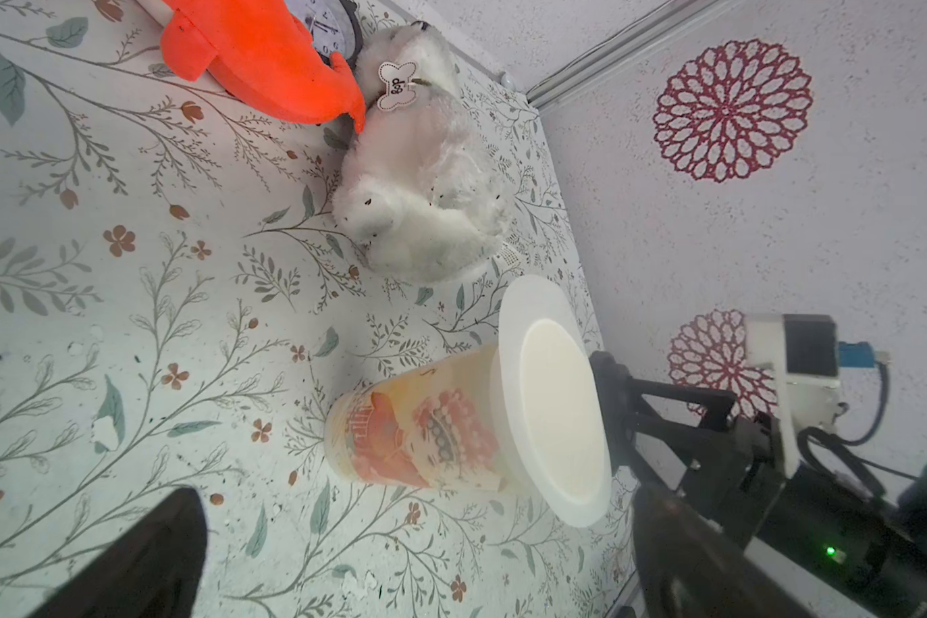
how far the plush dog at (424,187) from gripper fingers
Tell me briefly.
The plush dog at (424,187) is 24.8 cm away.
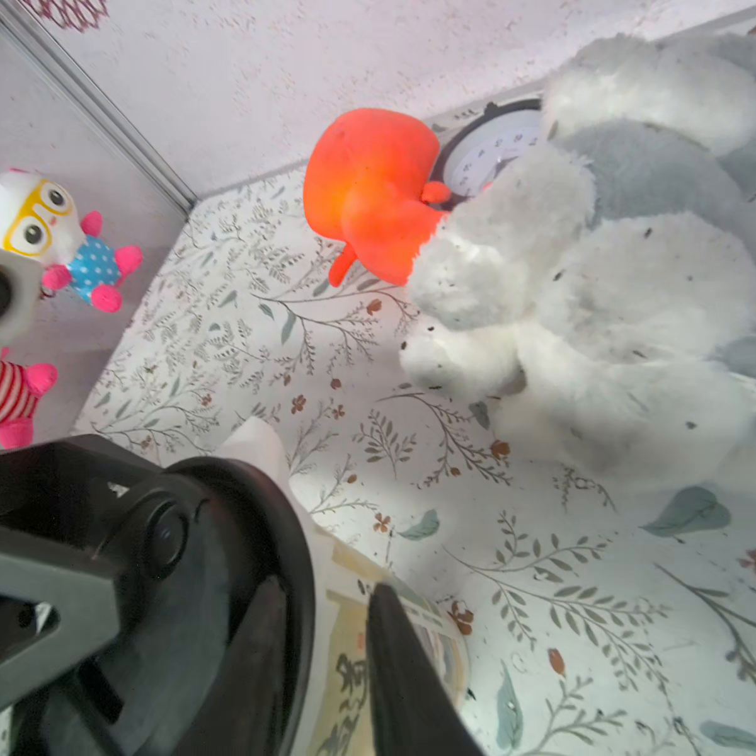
how far the clock at (491,156) from gripper fingers
Tell me briefly.
The clock at (491,156) is 36.3 cm away.
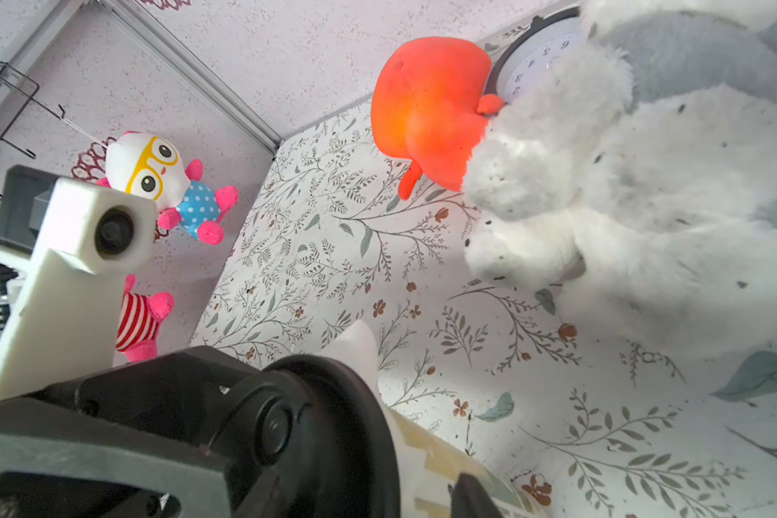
how far the black round lid at (345,465) from gripper fingers
Tell me briefly.
The black round lid at (345,465) is 1.1 cm away.
